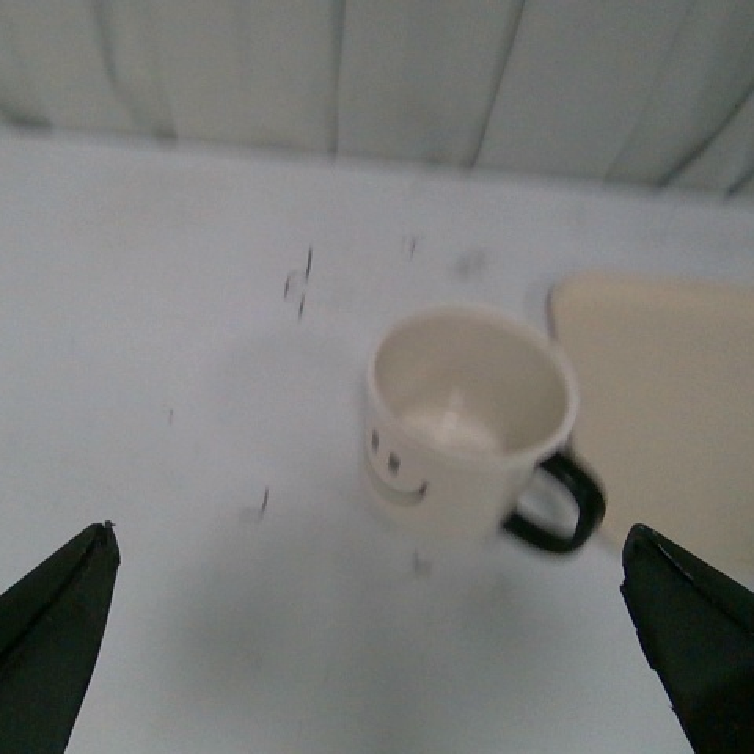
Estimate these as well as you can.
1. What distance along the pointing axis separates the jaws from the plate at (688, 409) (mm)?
Estimated 242 mm.
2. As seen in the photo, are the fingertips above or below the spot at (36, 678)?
The fingertips appear above the spot at (36, 678) in the photo.
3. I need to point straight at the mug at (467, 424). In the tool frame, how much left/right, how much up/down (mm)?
You'd move 88 mm right and 132 mm down.
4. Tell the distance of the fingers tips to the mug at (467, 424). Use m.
Approximately 0.277 m.
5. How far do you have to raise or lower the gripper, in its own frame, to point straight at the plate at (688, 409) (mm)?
It's 131 mm down.
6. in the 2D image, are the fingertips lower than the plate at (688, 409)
Yes.
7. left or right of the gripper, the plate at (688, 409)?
Going by the photo, right.
